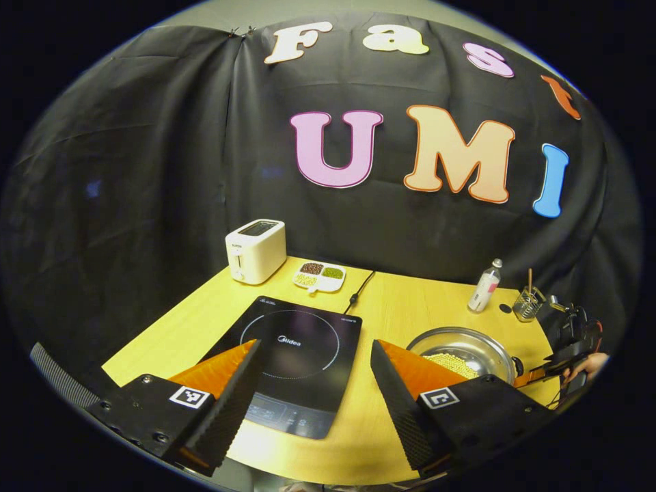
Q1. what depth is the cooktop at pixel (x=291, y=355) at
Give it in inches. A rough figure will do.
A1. Maybe 14 in.

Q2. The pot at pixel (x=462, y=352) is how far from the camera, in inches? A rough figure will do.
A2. 14 in, roughly.

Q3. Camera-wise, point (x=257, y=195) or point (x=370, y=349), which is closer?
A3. Point (x=370, y=349) is in front.

